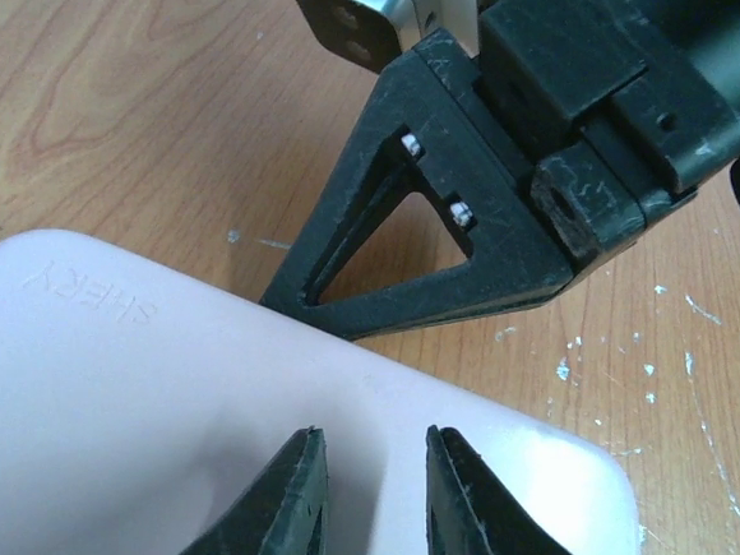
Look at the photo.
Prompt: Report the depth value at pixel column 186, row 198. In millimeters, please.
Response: 159 mm

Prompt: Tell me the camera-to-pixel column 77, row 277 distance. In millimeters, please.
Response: 104 mm

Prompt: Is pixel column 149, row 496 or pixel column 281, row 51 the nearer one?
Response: Pixel column 149, row 496

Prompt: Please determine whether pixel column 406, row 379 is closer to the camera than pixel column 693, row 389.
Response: Yes

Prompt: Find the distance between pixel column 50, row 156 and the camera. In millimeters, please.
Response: 149 mm

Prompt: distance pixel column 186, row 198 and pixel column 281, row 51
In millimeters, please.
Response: 89 mm

